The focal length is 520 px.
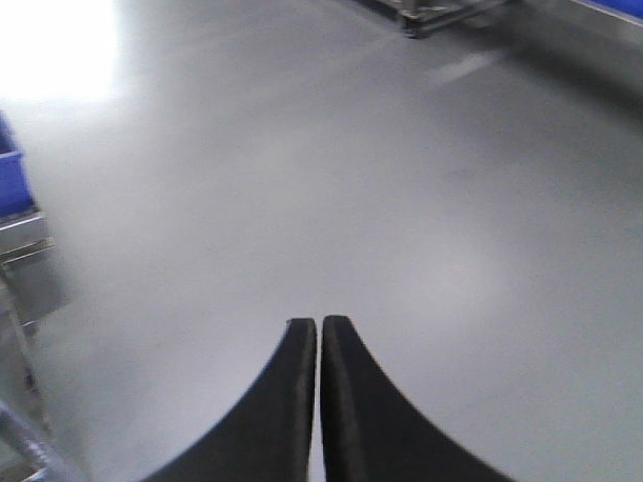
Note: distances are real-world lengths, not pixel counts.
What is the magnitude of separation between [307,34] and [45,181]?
1.325 metres

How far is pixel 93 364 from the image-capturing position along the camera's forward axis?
1.224 m

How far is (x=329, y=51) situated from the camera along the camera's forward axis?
2.262 metres

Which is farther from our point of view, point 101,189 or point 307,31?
point 307,31

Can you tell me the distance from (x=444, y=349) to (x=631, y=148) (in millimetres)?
1050

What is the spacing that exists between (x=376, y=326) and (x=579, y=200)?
77.0 cm

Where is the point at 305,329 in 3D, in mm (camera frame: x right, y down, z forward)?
(-3, 18, 108)

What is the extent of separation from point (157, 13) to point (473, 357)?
7.516 ft

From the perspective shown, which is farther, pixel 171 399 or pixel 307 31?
pixel 307 31

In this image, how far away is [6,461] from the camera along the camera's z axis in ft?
3.489

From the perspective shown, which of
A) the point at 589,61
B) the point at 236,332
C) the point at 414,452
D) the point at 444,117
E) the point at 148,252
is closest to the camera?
the point at 414,452

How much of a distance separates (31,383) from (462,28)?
2.209 meters

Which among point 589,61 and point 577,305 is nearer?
point 577,305

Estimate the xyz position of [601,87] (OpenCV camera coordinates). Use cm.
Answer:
(106.9, -58.7, 199.2)

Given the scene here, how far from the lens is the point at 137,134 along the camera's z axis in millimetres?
1861

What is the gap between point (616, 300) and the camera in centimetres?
130.2

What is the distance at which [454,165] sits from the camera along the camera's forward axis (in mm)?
1691

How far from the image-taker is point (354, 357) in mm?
102

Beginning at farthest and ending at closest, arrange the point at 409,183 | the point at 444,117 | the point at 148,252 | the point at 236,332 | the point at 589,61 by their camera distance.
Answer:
the point at 589,61 → the point at 444,117 → the point at 409,183 → the point at 148,252 → the point at 236,332

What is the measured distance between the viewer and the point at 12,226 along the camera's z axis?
119.8cm

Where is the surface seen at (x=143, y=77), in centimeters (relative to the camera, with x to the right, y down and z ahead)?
(-73.9, -68.2, 214.7)

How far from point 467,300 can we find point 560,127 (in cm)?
87.0

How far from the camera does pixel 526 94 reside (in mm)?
1972
